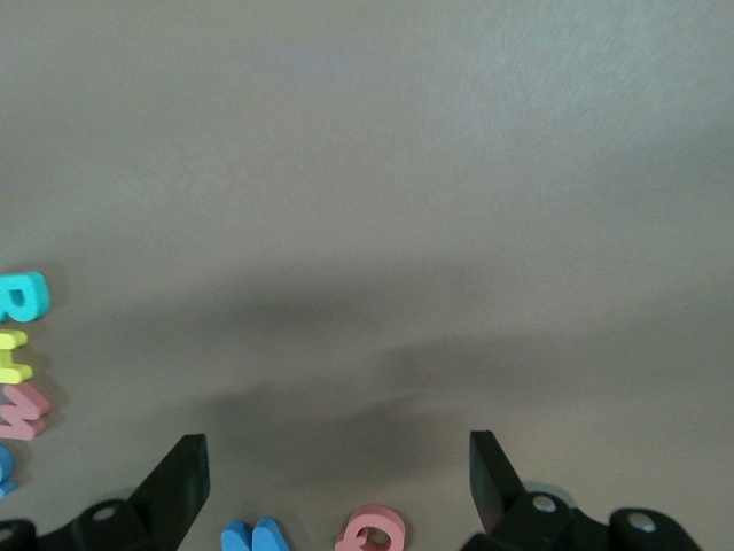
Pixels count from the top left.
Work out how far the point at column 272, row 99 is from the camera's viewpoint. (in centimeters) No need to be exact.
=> 20cm
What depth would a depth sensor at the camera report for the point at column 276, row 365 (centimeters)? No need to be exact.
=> 23cm
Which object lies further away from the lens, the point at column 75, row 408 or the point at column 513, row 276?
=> The point at column 75, row 408
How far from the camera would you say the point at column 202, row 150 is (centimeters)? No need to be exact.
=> 21cm
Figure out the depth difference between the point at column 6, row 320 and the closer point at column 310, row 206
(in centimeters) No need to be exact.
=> 3cm
